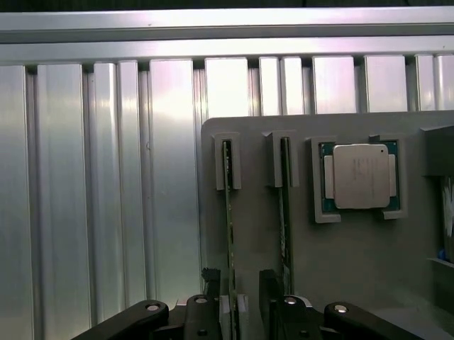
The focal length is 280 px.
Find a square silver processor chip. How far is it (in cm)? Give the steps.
Pixel: (360, 164)
Edge pixels: (360, 144), (362, 208)
Apparent size = sqrt((362 - 360)^2 + (208 - 144)^2) = 64 px
Real size ≈ 4.2 cm
Depth = focal length * real size / apparent size = 280 * 4.2 / 64 = 18.4 cm
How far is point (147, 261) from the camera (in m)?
0.20
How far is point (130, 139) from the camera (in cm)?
20.0
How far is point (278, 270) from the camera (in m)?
0.19
